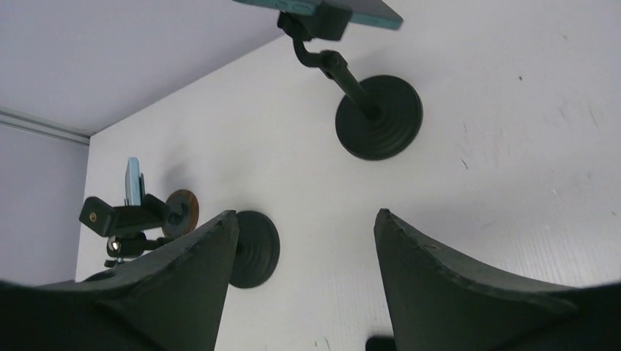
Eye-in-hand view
Q: Would the hand remain short of the phone @ (x=384, y=16) following a 16 inches forward move along its axis?
A: No.
Q: Would the hand remain short of the stand @ (x=380, y=107) following a 6.5 inches forward move along its axis?
A: Yes.
Q: What's the lateral misalignment of the phone @ (x=384, y=16) relative to the jaws? Report lengths in inches. Use signs: + is right.
A: +2.3
